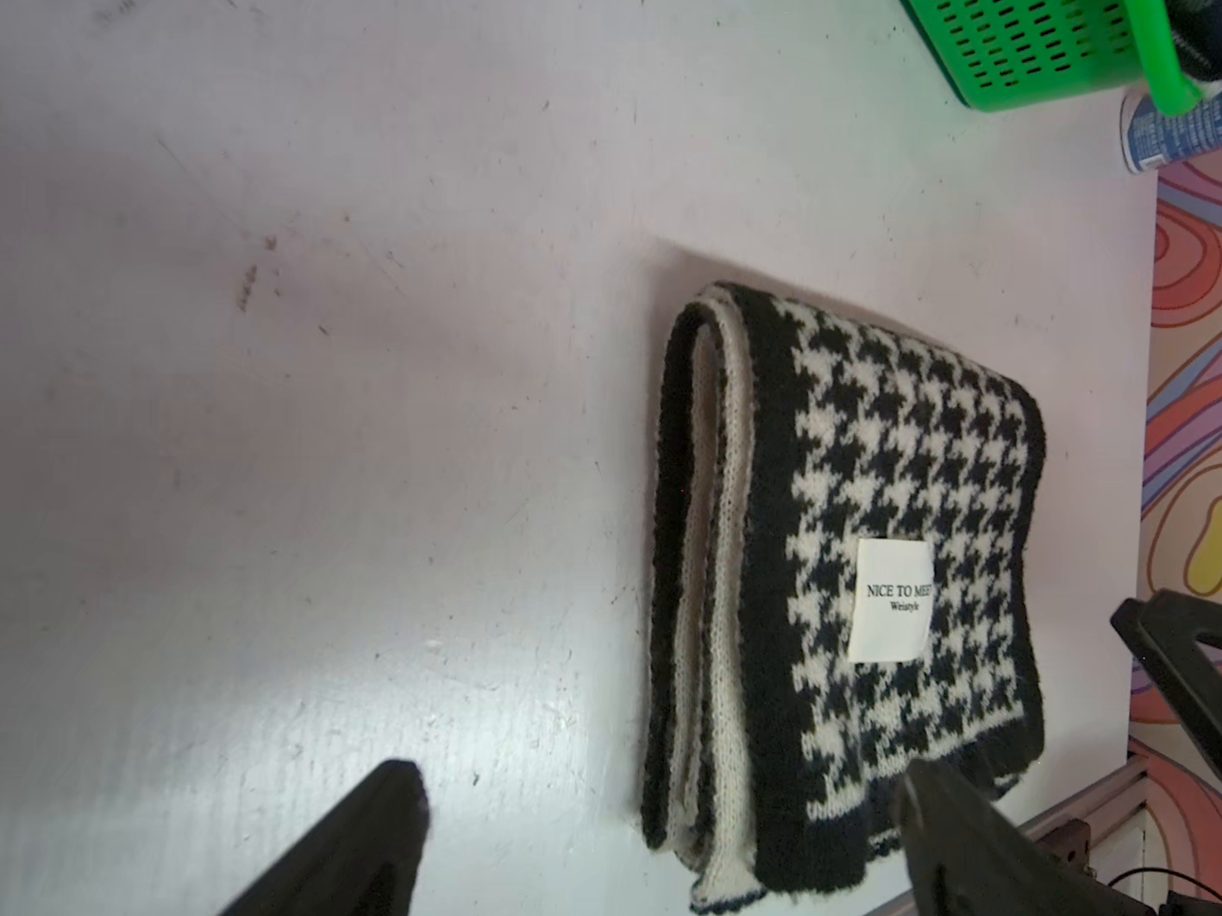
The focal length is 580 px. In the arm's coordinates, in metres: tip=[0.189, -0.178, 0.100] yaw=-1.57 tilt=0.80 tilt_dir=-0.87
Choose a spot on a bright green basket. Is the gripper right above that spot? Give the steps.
Bright green basket: at (1038, 28)
Going straight down, the gripper lands at: (464, 662)
Error right in the image ≈ 0.249 m
Error up in the image ≈ 0.245 m
Image right, in the arm's axes = (cos(yaw), sin(yaw)) = (cos(-1.57), sin(-1.57)) = (0.001, -1.000)
Image up, in the arm's axes = (-sin(yaw), cos(yaw)) = (1.000, 0.001)
Move = error right · image right + error up · image up = 0.249 · (0.001, -1.000) + 0.245 · (1.000, 0.001) = (0.245, -0.249) m
New position = tip + move = (0.189, -0.178) + (0.245, -0.249) = (0.434, -0.427) m
Length of the move = √(0.245² + (-0.249)²) = 0.349 m
Lined up (within 0.02 m)? 0.349 ≥ 0.02, so no
